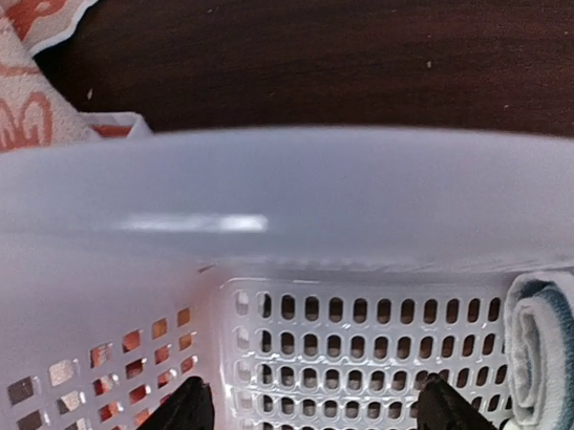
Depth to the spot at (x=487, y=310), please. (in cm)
12.7 cm
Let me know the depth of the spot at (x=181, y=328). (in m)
0.124 m
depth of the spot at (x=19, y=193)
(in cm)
3.9 cm
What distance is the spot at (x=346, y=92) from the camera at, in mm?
136 mm
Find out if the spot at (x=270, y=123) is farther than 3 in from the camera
yes
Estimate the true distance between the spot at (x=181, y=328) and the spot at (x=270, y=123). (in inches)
3.5 in
